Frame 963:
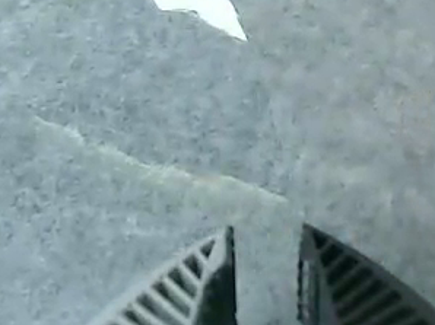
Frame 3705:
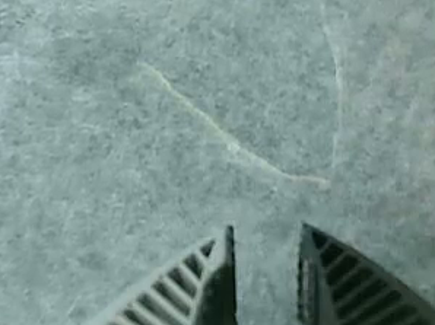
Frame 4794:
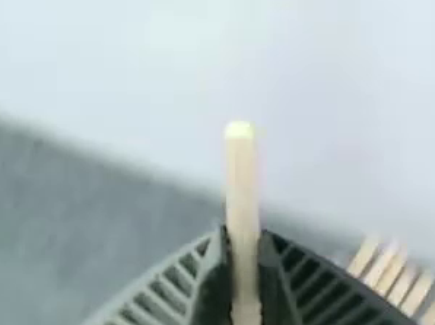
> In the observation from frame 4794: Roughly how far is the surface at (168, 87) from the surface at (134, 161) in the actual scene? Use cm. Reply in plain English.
I'd say 7.9 cm.
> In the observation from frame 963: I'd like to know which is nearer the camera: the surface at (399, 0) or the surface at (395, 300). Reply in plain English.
The closer one is the surface at (395, 300).
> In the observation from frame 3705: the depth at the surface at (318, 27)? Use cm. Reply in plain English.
I'd estimate 16.8 cm.
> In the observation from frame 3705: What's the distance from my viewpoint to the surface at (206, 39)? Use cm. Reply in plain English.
Close to 17.2 cm.
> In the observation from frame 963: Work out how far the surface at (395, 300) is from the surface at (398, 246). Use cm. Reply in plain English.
approx 5.6 cm
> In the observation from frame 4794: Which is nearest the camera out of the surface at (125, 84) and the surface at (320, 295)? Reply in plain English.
The surface at (320, 295).
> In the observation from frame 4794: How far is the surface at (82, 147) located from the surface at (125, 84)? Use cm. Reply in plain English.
About 7.6 cm, straight-line.
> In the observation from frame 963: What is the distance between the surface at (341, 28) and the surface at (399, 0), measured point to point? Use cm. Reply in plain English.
1.7 cm
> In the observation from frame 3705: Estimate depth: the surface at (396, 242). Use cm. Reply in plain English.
I'd estimate 15.3 cm.
